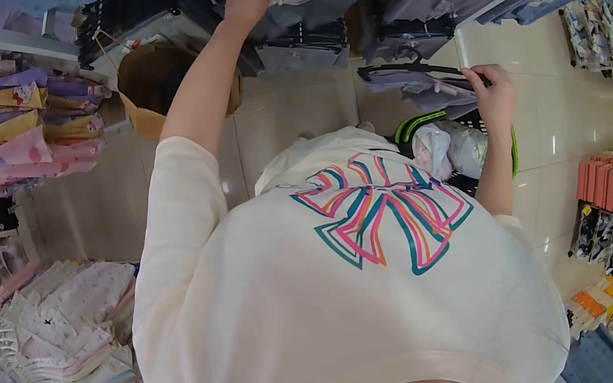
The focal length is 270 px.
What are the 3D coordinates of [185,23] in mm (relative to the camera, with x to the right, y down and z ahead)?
(-246, -330, 417)

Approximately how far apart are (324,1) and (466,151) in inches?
30.18

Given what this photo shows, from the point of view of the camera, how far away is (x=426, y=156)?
898mm

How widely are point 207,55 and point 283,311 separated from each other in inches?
11.52

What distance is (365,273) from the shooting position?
17.2 cm

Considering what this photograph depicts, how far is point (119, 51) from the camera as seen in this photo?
39.8 cm

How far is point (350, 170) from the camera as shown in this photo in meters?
0.304

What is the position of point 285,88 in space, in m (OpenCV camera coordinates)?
(-0.097, -0.475, 1.175)

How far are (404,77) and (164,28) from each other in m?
0.492

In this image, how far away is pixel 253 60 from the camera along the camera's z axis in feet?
3.116

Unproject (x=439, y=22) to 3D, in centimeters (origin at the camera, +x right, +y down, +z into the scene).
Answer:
(44.7, -56.3, 68.7)

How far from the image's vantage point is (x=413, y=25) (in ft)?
2.225

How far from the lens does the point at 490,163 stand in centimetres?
33.4

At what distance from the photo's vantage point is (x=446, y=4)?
1.571 ft

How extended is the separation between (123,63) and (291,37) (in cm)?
55.0

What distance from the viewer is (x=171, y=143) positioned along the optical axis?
9.46 inches
